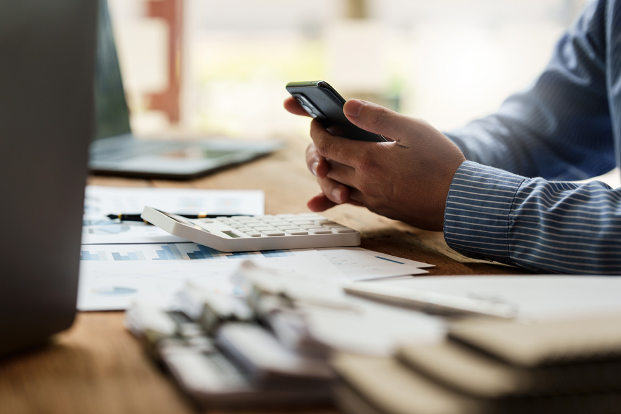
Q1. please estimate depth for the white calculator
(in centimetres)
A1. 77.8 cm

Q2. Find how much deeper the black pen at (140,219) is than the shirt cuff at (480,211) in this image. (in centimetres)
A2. 11.8 cm

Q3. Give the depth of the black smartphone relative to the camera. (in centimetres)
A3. 81.5 cm

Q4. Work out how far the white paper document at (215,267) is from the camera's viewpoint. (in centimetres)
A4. 69.5 cm

